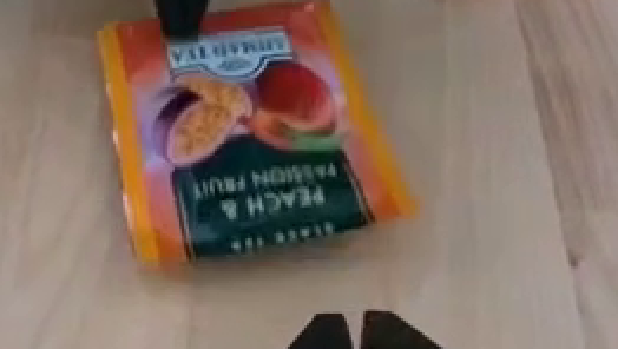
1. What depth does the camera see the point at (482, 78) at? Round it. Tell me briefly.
About 22 cm.
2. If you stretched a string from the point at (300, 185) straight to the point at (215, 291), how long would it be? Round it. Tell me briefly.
Somewhere around 3 cm.
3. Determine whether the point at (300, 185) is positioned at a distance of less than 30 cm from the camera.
Yes
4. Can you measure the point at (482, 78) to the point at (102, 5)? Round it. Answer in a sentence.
It's about 11 cm.
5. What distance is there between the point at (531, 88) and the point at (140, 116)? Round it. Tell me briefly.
Around 11 cm, point to point.
